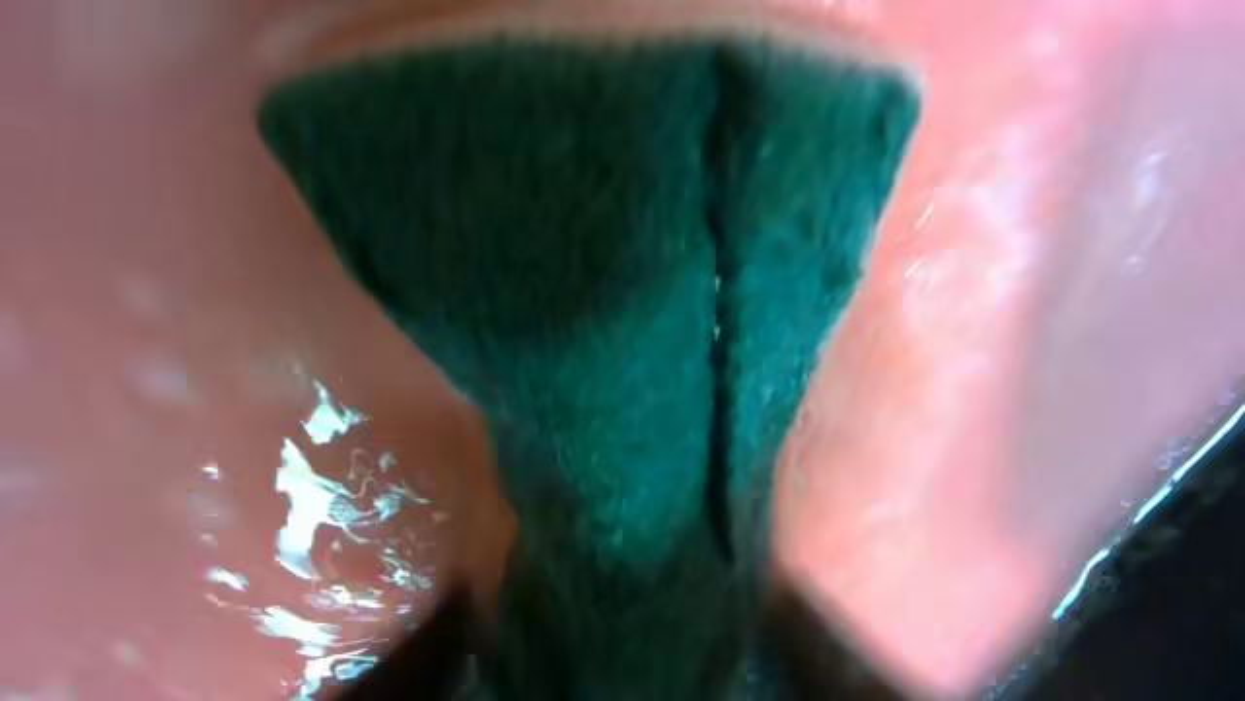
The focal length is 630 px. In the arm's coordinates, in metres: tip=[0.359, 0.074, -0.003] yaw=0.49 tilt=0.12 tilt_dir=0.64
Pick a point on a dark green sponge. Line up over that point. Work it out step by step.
Dark green sponge: pixel (598, 205)
Going straight down, the gripper lands at: (618, 575)
Error right in the image: about -0.003 m
Error up in the image: about 0.058 m
Image right, in the arm's axes = (cos(yaw), sin(yaw)) = (cos(0.49), sin(0.49)) = (0.882, 0.471)
Image up, in the arm's axes = (-sin(yaw), cos(yaw)) = (-0.471, 0.882)
Move = error right * image right + error up * image up = -0.003 * (0.882, 0.471) + 0.058 * (-0.471, 0.882) = (-0.030, 0.050) m
Goal = tip + move = (0.359, 0.074) + (-0.030, 0.050) = (0.329, 0.124) m
Length of the move = sqrt((-0.030)^2 + 0.050^2) = 0.058 m
Already lined up (within 0.02 m)? 0.058 >= 0.02, so no
